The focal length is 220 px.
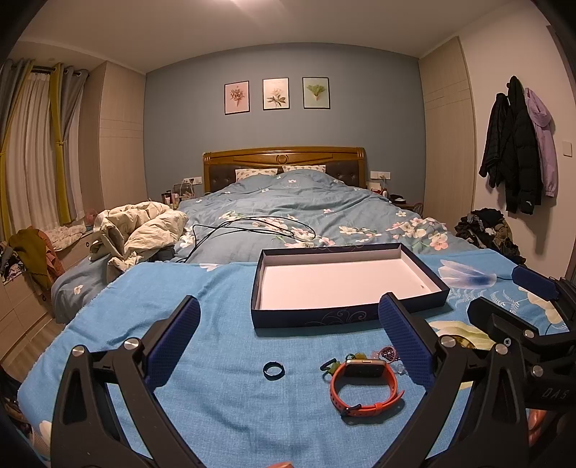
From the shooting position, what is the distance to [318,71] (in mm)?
2038

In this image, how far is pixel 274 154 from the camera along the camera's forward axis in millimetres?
2309

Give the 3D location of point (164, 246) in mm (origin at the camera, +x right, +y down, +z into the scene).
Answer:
(-486, 52, 767)

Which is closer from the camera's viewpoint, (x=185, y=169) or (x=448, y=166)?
(x=448, y=166)

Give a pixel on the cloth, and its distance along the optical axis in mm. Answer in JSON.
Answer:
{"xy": [205, 306], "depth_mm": 311}

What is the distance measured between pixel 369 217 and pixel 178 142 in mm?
2414

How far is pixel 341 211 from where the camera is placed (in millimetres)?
1273

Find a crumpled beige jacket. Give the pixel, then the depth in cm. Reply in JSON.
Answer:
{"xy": [140, 230], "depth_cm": 72.3}

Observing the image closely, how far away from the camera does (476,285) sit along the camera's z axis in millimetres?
307

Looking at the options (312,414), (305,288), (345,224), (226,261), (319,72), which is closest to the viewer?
(312,414)

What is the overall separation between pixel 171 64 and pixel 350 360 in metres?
3.382

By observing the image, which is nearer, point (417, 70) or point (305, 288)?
point (305, 288)

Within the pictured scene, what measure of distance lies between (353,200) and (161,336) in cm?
148.7

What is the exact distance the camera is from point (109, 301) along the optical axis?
28.4cm

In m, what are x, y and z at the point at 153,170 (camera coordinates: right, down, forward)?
(-1.803, -0.834, 2.453)

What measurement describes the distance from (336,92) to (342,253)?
7.814ft

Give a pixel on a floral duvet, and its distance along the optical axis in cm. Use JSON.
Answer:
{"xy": [306, 205], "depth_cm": 130.3}

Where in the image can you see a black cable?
(252, 227)

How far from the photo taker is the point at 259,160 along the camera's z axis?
231.5 centimetres

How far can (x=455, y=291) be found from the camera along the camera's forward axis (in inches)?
12.11

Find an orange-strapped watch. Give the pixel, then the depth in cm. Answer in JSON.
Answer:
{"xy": [364, 387], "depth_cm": 17.5}

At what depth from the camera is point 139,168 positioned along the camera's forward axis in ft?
7.624

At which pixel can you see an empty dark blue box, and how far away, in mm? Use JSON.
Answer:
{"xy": [346, 319], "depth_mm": 272}
